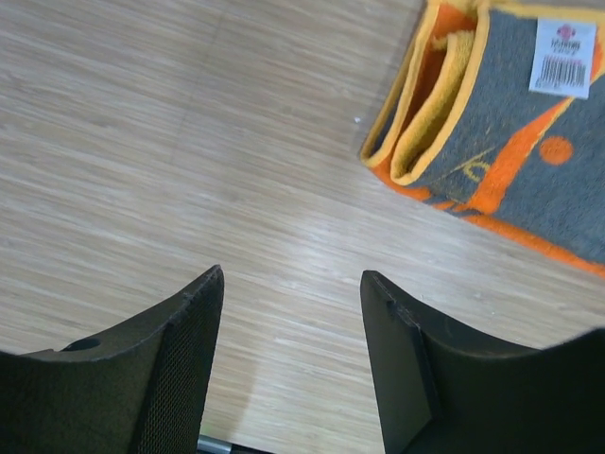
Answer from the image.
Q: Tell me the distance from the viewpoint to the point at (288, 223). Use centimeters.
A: 26.9 centimeters
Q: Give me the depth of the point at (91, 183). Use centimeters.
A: 26.2 centimeters
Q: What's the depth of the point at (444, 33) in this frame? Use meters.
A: 0.219 meters
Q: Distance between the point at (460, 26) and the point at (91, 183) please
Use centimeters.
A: 26.4 centimeters
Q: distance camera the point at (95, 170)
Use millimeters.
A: 259 millimeters
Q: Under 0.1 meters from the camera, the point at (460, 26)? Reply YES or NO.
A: NO
